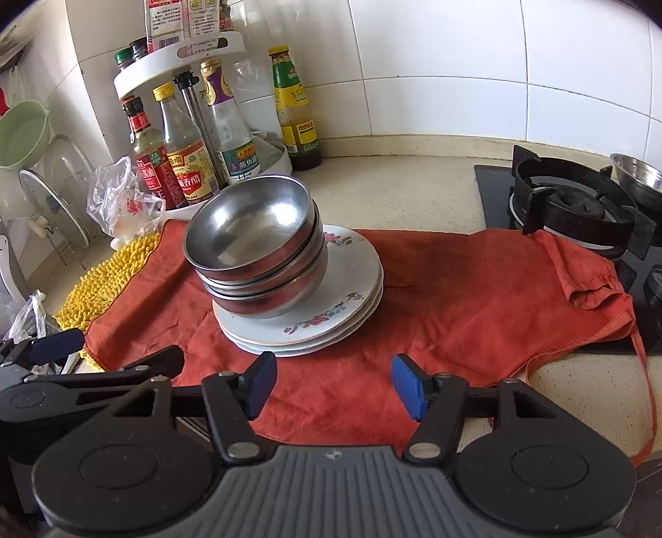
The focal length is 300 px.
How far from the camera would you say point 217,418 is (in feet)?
0.218

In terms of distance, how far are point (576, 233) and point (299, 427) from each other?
36.4cm

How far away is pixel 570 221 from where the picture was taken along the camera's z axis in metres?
0.276

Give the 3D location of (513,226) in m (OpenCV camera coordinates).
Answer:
(0.238, -0.078, 0.352)

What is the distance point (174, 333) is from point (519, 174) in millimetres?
480

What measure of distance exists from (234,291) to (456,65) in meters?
0.560

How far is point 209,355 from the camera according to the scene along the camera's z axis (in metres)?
0.285

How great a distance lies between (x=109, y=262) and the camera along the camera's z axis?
1.437 ft

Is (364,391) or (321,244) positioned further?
(321,244)

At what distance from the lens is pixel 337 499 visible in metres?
0.044

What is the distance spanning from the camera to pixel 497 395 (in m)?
0.079

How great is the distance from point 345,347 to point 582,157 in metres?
0.628

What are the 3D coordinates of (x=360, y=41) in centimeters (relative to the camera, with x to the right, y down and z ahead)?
(5.3, -47.0, 45.3)

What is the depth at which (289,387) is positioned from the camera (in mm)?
248

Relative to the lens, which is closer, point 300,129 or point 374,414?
point 374,414

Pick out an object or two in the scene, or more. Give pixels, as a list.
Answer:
- gas burner [574, 207]

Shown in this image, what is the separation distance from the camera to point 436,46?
42.0cm

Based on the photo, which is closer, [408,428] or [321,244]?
[408,428]
